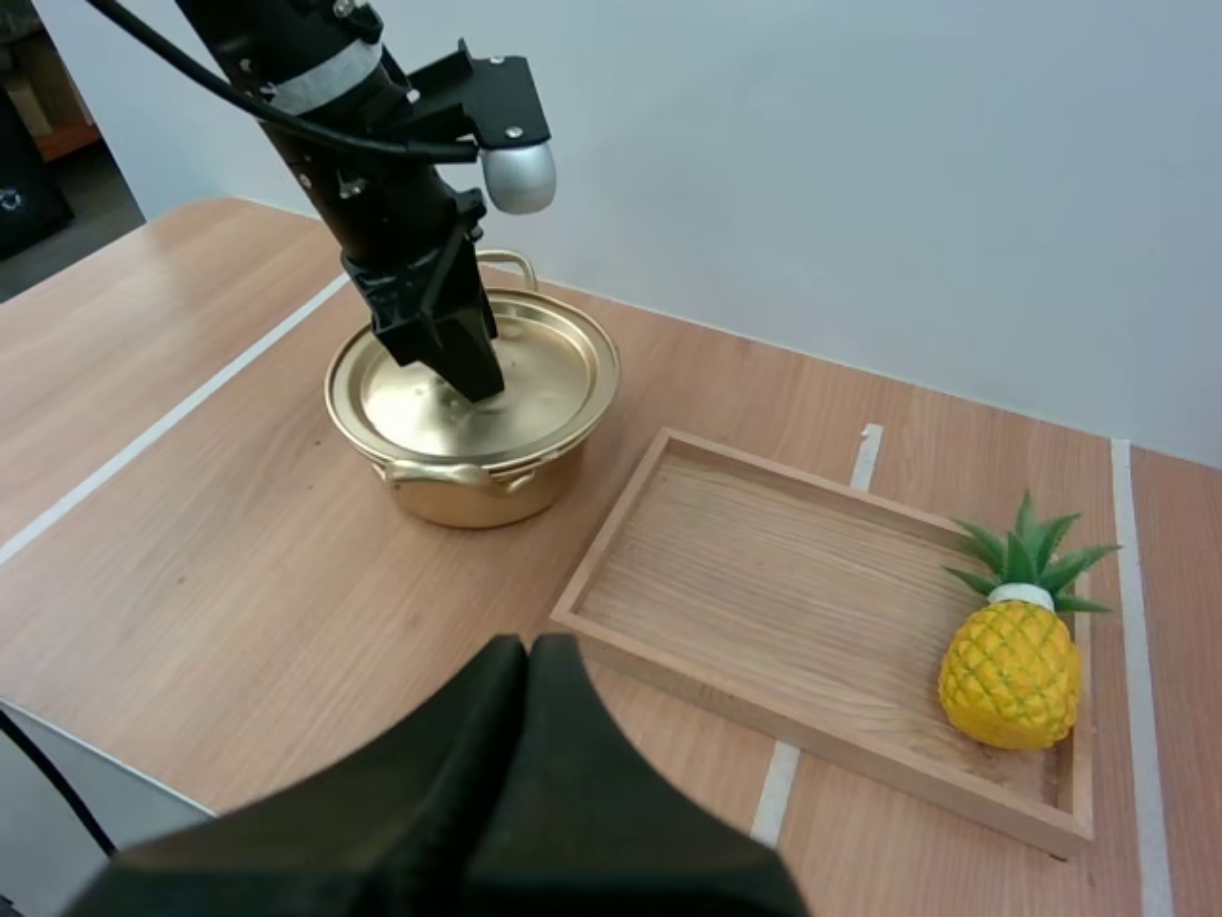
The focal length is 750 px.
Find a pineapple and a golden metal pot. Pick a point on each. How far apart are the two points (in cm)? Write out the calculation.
Pineapple: pixel (1012, 663), depth ≈ 32.7 cm
Golden metal pot: pixel (489, 463), depth ≈ 38.4 cm
Offset across the image ≈ 25.7 cm
Depth offset = 38.4 - 32.7 = 5.7 cm
Total distance = √(offset across the image² + depth offset²) = √(25.7² + 5.7²) = 26.3 cm
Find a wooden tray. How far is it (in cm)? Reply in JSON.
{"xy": [783, 597], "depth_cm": 41.6}
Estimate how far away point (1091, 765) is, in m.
0.337
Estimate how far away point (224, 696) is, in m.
0.372
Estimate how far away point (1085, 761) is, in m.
0.339
